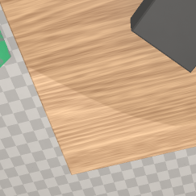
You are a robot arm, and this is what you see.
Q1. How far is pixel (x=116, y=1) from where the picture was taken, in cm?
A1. Approx. 34 centimetres.

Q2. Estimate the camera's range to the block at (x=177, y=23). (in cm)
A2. Approx. 29 centimetres.

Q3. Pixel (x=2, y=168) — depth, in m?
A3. Approx. 1.42 metres.

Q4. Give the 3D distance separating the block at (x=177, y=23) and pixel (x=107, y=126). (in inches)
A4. Approx. 6 inches.

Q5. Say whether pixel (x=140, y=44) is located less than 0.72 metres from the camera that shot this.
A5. Yes.

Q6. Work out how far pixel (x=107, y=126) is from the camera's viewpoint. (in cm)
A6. Approx. 40 centimetres.

